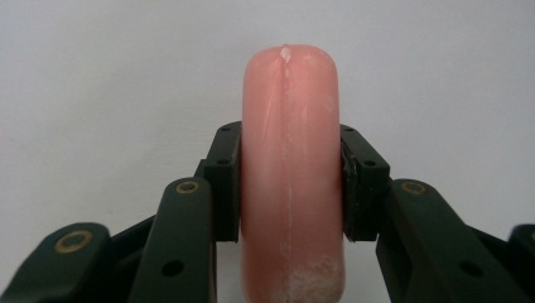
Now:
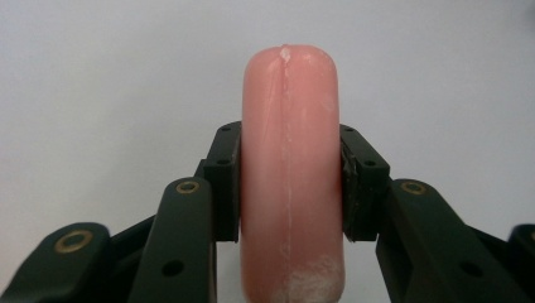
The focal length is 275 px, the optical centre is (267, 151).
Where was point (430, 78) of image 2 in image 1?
[430, 58]
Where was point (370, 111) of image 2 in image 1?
[351, 106]
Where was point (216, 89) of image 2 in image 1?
[142, 83]
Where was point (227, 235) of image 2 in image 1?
on the gripper
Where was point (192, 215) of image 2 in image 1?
on the gripper
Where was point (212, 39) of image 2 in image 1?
[136, 13]
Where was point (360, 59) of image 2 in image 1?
[338, 35]
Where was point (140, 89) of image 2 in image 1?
[35, 87]
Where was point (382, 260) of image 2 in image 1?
on the gripper
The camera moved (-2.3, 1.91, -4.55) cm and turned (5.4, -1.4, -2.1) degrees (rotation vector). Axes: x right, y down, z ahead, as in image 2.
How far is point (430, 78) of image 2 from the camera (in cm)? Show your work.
Match in image 1: (430, 58)
Lens distortion: small
With the camera's turn undone = (430, 58) rotated by (-5.4, 1.4, 2.1) degrees = (438, 91)
Parallax in y = 91 - 78 = 13 px
Pixels from centre = 91 - 151 = -60 px
Depth = (focal length · move down - pixels from centre · move ahead) / parallax = (275 · 1.91 - (-60) · (-4.55)) / 13 = (525.25 - 273) / 13 = 252.25 / 13 = 19.4 cm
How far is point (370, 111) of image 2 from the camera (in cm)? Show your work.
Match in image 1: (351, 106)
Lens distortion: small
With the camera's turn undone = (351, 106) rotated by (-5.4, 1.4, 2.1) degrees = (359, 135)
Parallax in y = 135 - 111 = 24 px
Pixels from centre = 135 - 151 = -16 px
Depth = (focal length · move down - pixels from centre · move ahead) / parallax = (275 · 1.91 - (-16) · (-4.55)) / 24 = (525.25 - 72.8) / 24 = 452.45 / 24 = 18.9 cm
